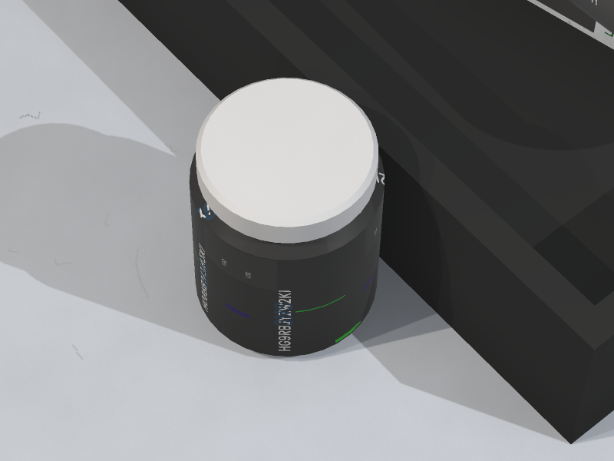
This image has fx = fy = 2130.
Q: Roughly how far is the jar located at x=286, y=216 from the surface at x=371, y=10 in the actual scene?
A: 20.4 centimetres
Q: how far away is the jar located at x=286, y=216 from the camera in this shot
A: 78.6 centimetres
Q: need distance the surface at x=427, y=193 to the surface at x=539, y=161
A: 11.1 centimetres
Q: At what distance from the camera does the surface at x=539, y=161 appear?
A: 91.8 centimetres
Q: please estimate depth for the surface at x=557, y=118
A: 93.1 centimetres
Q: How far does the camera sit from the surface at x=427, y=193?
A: 82.2 centimetres
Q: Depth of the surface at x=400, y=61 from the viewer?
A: 94.7 centimetres
